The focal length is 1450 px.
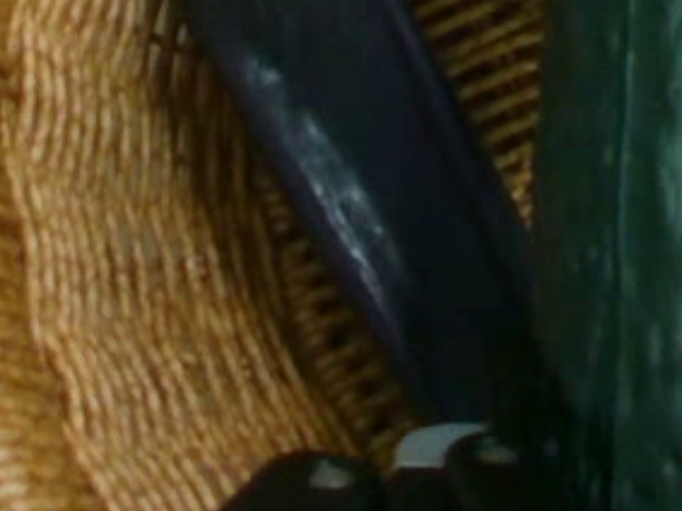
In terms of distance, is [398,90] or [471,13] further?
[471,13]

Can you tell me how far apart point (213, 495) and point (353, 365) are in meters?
0.039

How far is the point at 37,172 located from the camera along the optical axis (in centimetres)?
24.7

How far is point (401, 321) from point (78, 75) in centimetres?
7.3

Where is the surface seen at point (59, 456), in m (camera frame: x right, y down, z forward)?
(-0.042, 0.030, 0.224)

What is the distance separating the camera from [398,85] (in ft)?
0.818

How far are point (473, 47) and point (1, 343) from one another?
112mm

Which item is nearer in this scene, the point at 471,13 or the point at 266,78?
the point at 266,78

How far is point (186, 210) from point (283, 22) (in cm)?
4.5

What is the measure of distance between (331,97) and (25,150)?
0.170 ft

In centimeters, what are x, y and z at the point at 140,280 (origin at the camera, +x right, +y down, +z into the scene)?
(-3.6, 0.5, 26.9)

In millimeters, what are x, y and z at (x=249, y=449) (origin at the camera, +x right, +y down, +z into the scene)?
(-16, 35, 266)

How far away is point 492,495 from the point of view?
4.98 inches

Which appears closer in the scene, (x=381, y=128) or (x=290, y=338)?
(x=381, y=128)

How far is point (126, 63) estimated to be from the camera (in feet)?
0.891

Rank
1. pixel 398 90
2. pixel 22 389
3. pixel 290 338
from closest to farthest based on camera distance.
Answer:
1. pixel 22 389
2. pixel 398 90
3. pixel 290 338

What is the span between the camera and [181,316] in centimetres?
27.2

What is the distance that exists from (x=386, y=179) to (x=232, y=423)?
0.055m

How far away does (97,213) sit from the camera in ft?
0.855

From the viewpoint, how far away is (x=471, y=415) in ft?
0.791

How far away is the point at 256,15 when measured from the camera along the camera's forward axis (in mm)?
252

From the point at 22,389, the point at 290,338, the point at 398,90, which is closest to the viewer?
the point at 22,389

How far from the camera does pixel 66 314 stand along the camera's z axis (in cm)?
24.5
